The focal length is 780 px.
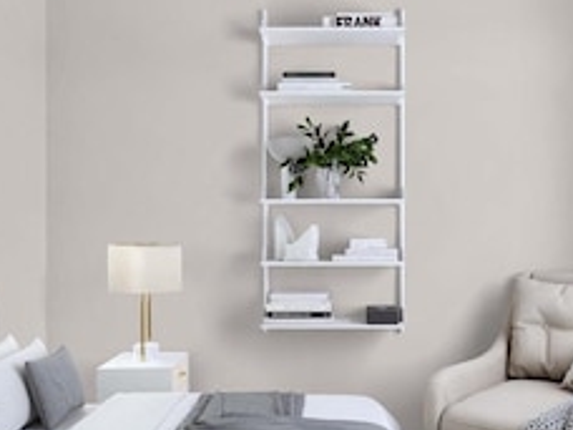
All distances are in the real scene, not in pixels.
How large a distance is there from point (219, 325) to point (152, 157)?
0.97 metres

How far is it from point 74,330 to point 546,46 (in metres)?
2.96

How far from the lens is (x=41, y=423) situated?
2950 mm

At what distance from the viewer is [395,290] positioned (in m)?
4.15

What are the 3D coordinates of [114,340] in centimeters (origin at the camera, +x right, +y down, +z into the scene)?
(-91, 68, 428)

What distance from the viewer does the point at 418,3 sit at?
4201 mm

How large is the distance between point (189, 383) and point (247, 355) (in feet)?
1.11

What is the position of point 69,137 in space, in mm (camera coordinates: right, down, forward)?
(-1144, -407, 4315)

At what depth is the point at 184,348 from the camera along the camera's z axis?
422 centimetres

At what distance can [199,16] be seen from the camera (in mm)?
4281

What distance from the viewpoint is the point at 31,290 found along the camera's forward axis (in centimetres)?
406

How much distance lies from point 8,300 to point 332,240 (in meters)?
1.63

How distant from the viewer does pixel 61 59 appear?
4.33m

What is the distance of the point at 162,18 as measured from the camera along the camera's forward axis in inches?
169

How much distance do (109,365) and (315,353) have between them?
3.68ft

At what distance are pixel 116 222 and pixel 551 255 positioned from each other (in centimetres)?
234

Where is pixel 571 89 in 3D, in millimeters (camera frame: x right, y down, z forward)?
(1542, -673, 4155)

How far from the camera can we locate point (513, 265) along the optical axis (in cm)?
414
